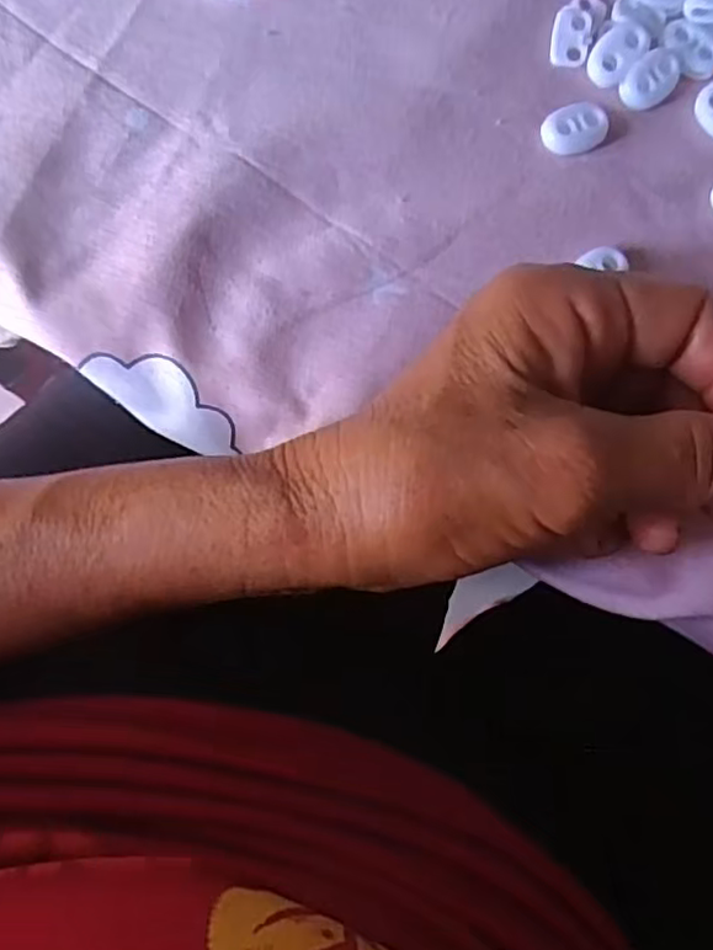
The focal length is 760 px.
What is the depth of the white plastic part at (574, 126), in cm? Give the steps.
Opposite edges: (539, 128), (610, 128)
Actual span ≈ 2.3 cm
Apparent span = 610 - 539 = 71 px
Depth = focal length · actual span / apparent span = 760 · 2.3 / 71 = 24.6 cm
